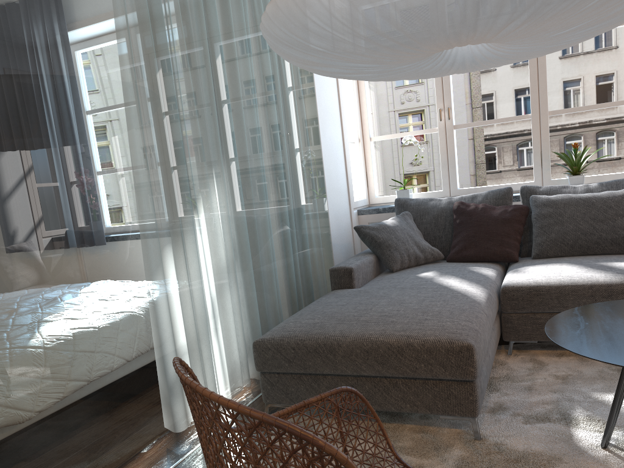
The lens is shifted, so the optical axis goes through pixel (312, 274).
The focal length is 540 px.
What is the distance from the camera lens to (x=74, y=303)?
175 centimetres

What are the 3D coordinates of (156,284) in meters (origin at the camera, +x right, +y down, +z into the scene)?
(-0.61, 0.04, 2.12)

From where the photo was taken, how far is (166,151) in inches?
86.9

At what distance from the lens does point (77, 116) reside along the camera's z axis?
1795 millimetres

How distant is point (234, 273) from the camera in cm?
265

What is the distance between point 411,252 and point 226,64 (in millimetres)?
1655

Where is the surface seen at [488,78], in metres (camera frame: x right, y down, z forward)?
(18.30, -20.36, 55.91)

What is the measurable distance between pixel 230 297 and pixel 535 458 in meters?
1.48

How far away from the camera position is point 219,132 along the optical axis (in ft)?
8.44

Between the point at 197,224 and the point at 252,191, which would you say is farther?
the point at 252,191

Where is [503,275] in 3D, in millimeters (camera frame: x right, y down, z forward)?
(1185, 4, 3341)

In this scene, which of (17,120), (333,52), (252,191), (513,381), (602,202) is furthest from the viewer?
(602,202)

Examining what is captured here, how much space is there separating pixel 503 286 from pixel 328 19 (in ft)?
6.02

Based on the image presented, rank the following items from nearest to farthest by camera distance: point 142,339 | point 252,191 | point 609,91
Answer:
point 142,339 → point 252,191 → point 609,91

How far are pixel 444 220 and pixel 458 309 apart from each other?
57.9 inches

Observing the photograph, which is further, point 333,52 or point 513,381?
point 513,381

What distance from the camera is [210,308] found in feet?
8.04

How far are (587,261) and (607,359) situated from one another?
1.76 m

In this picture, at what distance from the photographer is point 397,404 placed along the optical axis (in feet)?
7.18

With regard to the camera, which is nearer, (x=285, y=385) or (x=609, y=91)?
(x=285, y=385)

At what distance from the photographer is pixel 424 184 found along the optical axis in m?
60.6

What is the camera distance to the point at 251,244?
2810 millimetres

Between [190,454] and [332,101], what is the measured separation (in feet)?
8.92
